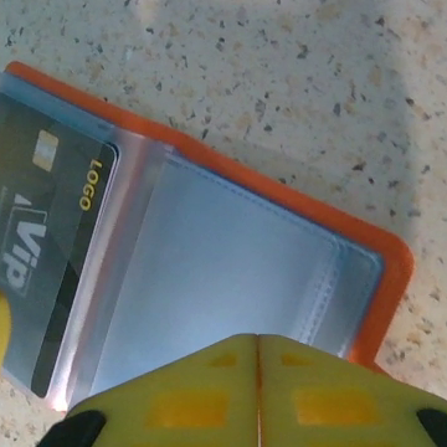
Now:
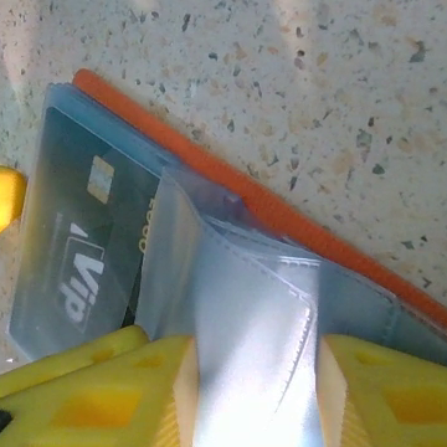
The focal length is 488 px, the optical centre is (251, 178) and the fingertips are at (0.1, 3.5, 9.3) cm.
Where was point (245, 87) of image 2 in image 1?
[174, 58]
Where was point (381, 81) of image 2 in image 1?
[277, 68]
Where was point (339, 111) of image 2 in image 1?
[245, 85]
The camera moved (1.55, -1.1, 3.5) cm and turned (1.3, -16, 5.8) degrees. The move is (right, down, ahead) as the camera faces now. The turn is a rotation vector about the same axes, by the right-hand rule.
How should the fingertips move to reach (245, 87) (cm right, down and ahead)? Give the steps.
In image 1: (174, 58)
Lens distortion: small
Without the rotation = (174, 58) rotated by (-1.3, 16, -5.8) degrees = (300, 72)
Disparity in x = 300 - 245 = 55 px
Pixels from centre = 300 - 251 = 49 px
Depth = (focal length × move right - pixels from centre × move ahead) / disparity = (488 × 1.55 - 49 × 3.5) / 55 = (756.4 - 171.5) / 55 = 584.9 / 55 = 10.6 cm
Right of the camera = (x - centre x) × depth / focal length = (245 - 251) × 10.6 / 488 = -0.1 cm
Down from the camera = (y - centre y) × depth / focal length = (87 - 178) × 10.6 / 488 = -2.0 cm
Offset = (right, down, depth) - fingertips = (-0.1, -2.0, 10.6) - (0.1, 3.5, 9.3) = (-0.2, -5.5, 1.3) cm
Would the fingertips close on that exact spot? no
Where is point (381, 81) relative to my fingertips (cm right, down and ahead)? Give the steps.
In image 1: (277, 68)
Lens distortion: small
Without the rotation = (277, 68) rotated by (-1.3, 16, -5.8) degrees = (407, 65)
Disparity in x = 407 - 381 = 26 px
Pixels from centre = 407 - 251 = 156 px
Depth = (focal length × move right - pixels from centre × move ahead) / disparity = (488 × 1.55 - 156 × 3.5) / 26 = (756.4 - 546) / 26 = 210.4 / 26 = 8.1 cm
Right of the camera = (x - centre x) × depth / focal length = (381 - 251) × 8.1 / 488 = 2.2 cm
Down from the camera = (y - centre y) × depth / focal length = (81 - 178) × 8.1 / 488 = -1.6 cm
Offset = (right, down, depth) - fingertips = (2.2, -1.6, 8.1) - (0.1, 3.5, 9.3) = (2.1, -5.1, -1.2) cm
Would the fingertips close on that exact spot? no
